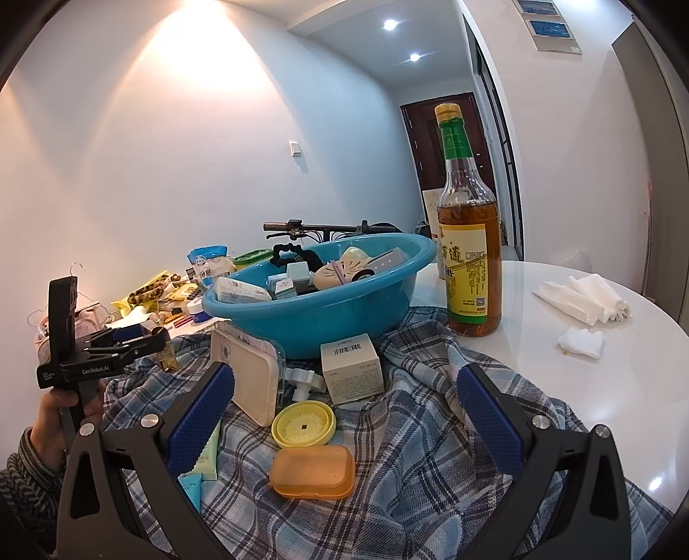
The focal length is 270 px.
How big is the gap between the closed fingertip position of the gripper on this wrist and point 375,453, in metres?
0.105

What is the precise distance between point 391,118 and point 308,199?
239.2cm

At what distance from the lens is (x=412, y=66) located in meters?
2.440

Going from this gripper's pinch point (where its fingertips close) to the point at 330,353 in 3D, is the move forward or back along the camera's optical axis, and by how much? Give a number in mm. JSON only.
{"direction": "forward", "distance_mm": 122}

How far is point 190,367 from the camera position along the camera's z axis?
35.9cm

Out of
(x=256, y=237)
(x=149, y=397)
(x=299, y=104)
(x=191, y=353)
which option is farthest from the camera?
(x=299, y=104)

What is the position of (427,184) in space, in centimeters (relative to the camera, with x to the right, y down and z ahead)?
(132.0, -161.4, 377.6)

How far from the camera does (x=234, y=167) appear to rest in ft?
3.590

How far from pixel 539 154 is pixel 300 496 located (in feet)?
5.365

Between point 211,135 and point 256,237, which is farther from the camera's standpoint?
point 256,237

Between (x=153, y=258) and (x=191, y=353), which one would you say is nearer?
(x=191, y=353)

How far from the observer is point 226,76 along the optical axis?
3.128 feet

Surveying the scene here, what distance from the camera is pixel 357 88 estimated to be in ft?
7.188

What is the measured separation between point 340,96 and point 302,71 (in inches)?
21.35

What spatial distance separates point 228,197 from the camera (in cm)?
108.5

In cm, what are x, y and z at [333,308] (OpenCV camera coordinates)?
(-0.9, 2.0, 26.1)

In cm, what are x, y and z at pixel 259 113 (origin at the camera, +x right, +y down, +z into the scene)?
(-46.6, -97.0, 119.0)

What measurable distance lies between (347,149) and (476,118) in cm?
250.9

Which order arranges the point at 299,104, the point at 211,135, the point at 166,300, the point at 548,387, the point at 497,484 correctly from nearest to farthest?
the point at 497,484, the point at 548,387, the point at 166,300, the point at 211,135, the point at 299,104

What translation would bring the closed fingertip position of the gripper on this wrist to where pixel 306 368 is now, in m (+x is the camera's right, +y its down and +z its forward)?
(-0.045, 0.062, 0.182)

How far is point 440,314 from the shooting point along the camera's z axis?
1.150 feet

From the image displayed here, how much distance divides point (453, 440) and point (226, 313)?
243mm

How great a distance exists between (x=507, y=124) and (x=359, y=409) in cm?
174.8

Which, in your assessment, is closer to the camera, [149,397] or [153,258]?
[149,397]

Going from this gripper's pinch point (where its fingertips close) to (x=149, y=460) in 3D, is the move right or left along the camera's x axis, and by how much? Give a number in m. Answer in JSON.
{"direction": "left", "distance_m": 0.053}

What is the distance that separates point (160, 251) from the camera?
819 millimetres

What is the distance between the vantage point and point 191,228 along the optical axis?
93.5cm
